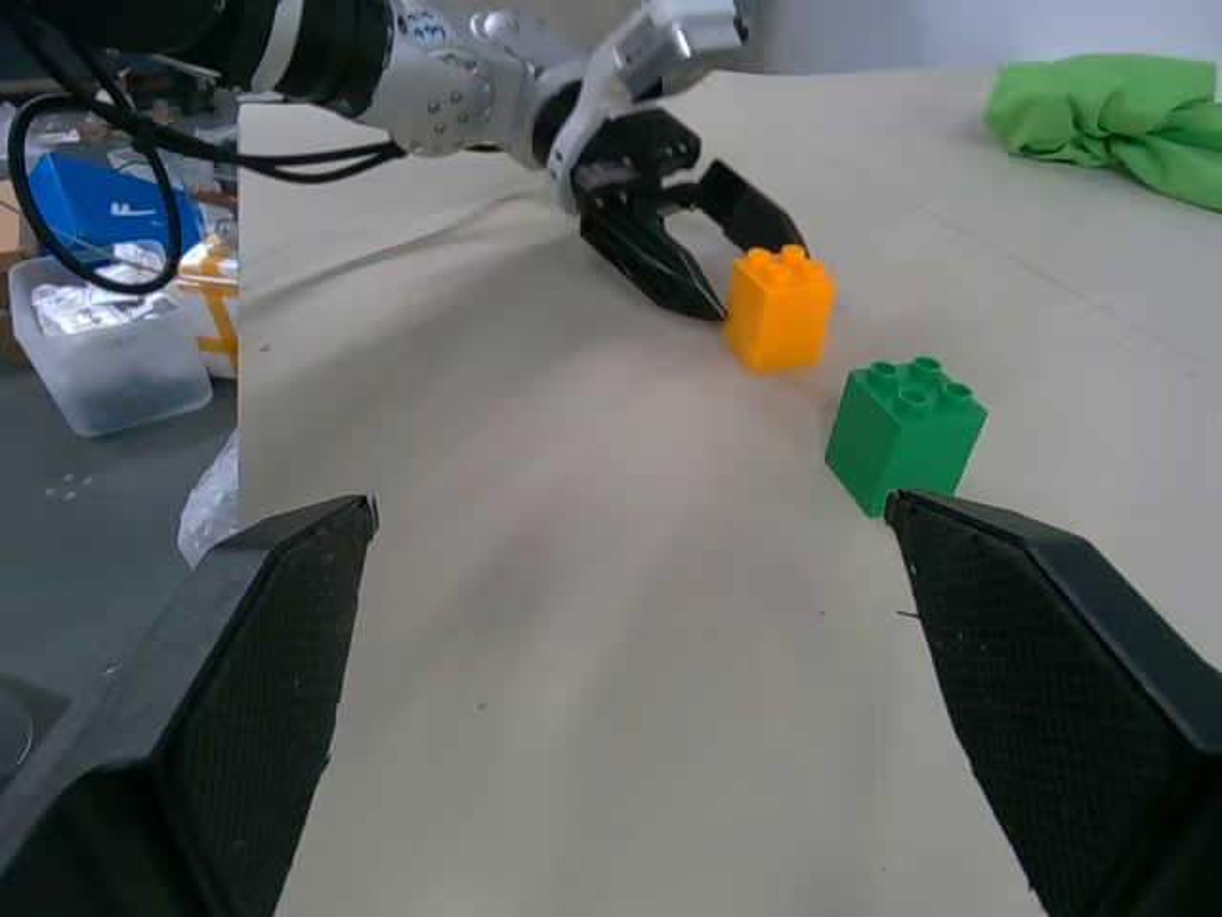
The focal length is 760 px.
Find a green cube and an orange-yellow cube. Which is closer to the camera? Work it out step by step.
Green cube: pixel (909, 425), depth ≈ 22.8 cm
Orange-yellow cube: pixel (783, 295), depth ≈ 29.2 cm
Compare the depths: 22.8 < 29.2
Answer: green cube
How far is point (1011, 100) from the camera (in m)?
0.549
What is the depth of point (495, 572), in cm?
22.5
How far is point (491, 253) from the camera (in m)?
0.396
